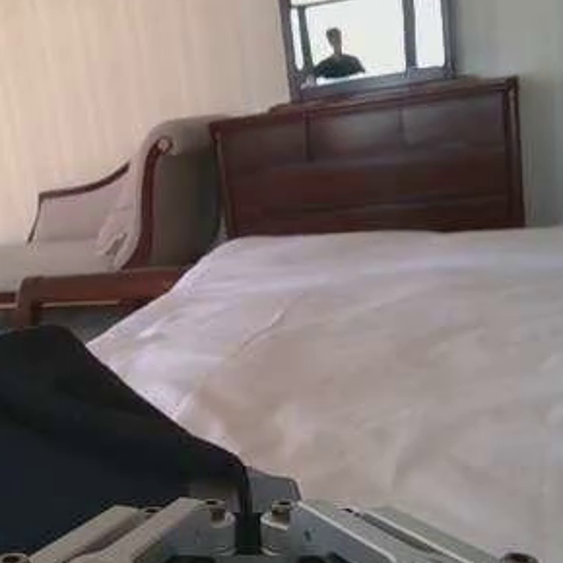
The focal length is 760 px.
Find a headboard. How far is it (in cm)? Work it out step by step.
Pixel: (424, 156)
Opposite edges: (220, 167), (518, 152)
Size in the image = sqrt((518 - 220)^2 + (167 - 152)^2) = 298 px
True size ≈ 112.0 cm
Depth = focal length * true size / size in the image = 760 * 112.0 / 298 = 285.6 cm
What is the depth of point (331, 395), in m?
0.72
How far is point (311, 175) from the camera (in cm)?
295.0
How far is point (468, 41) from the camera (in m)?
3.03
